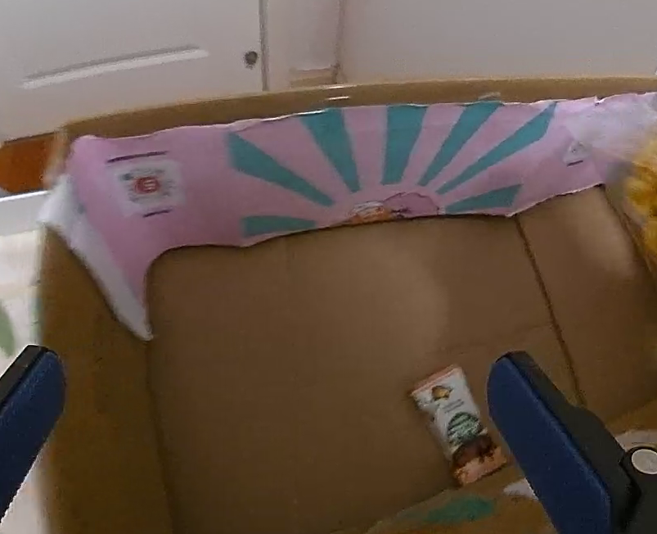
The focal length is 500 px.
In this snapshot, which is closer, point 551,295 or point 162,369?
point 162,369

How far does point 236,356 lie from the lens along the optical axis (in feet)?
0.766

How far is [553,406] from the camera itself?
8.8 centimetres

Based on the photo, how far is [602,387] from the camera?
0.238 meters

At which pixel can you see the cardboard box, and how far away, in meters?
(328, 364), 0.237 meters

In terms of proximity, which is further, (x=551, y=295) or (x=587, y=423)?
(x=551, y=295)

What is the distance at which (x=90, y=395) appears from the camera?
15.3 cm

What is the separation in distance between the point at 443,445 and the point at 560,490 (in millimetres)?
149

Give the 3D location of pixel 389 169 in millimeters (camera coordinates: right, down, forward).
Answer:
(29, -45, 228)

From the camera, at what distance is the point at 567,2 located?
0.376 m

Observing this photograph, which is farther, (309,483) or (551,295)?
(551,295)

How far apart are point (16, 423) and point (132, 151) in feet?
0.431

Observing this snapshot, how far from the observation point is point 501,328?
253mm

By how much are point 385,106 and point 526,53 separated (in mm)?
366

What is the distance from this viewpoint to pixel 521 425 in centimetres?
9.5

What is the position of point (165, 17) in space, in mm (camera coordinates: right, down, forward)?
(-359, -555, 988)

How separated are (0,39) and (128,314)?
1.089 meters

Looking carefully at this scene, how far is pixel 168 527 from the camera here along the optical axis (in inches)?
7.29
